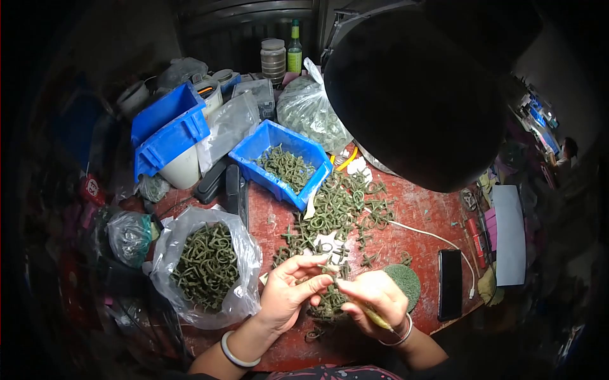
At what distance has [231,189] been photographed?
343 millimetres

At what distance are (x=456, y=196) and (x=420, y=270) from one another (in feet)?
0.852

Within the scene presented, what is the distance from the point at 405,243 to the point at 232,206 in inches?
14.14

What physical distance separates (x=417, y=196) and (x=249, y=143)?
40.6cm

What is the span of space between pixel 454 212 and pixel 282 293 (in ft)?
1.539

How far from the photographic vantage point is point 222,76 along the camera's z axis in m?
0.506

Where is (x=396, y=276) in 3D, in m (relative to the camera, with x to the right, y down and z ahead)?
(0.155, 0.146, 0.326)

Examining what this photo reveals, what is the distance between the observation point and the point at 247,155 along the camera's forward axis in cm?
40.2

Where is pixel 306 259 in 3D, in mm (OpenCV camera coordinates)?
(-11, 83, 263)

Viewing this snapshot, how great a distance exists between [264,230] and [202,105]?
0.254 m

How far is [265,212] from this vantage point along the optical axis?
38.7cm

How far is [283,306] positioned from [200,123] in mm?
310

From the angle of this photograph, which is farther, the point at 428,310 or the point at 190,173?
the point at 190,173

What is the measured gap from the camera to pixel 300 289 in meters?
0.232

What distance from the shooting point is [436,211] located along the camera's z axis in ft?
1.373

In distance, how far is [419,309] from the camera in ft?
1.029

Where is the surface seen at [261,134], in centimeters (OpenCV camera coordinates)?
(-11.5, -14.0, 40.0)

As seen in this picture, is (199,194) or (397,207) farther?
(397,207)

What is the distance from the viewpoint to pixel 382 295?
0.635 ft

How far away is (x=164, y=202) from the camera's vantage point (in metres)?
0.365

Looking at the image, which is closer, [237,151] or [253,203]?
[237,151]
